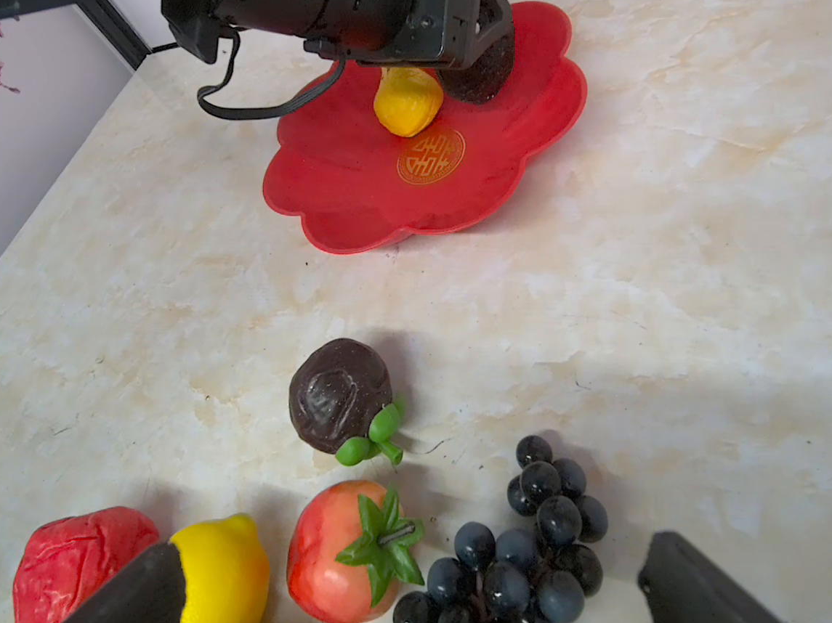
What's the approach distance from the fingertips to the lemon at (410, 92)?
About 0.360 metres.
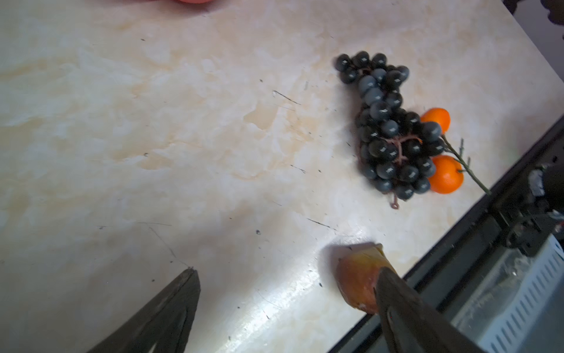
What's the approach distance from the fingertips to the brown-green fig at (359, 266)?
About 0.050 metres.
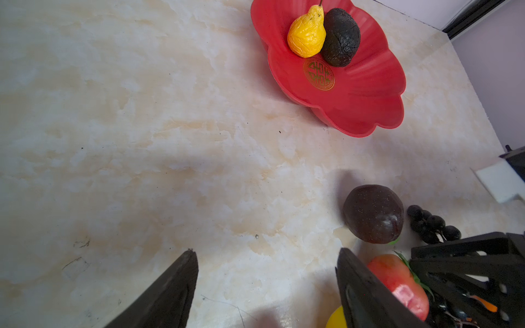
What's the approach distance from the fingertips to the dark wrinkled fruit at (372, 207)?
About 0.086 metres.
